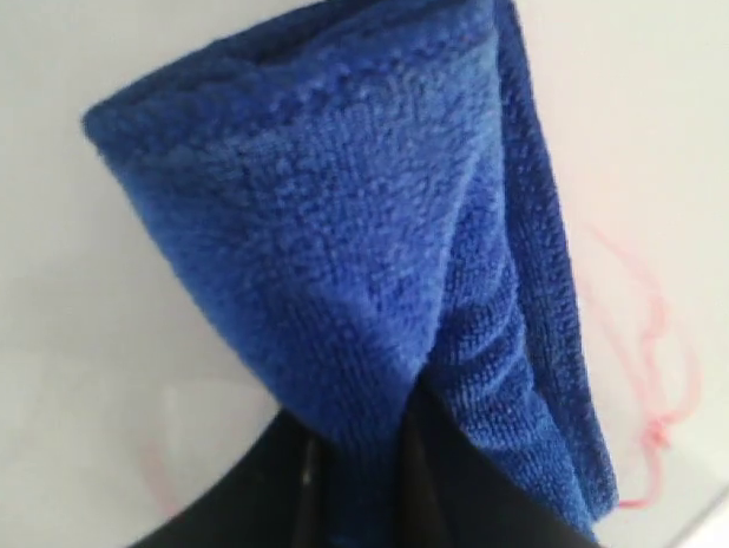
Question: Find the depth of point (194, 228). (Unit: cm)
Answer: 7.9 centimeters

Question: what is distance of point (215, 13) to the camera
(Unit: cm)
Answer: 10.7 centimeters

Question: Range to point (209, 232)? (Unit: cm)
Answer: 7.9 centimeters

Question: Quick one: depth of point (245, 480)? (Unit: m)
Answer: 0.072 meters

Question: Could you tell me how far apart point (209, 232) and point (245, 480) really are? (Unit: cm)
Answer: 3.2 centimeters

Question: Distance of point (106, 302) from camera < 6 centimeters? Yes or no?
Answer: no

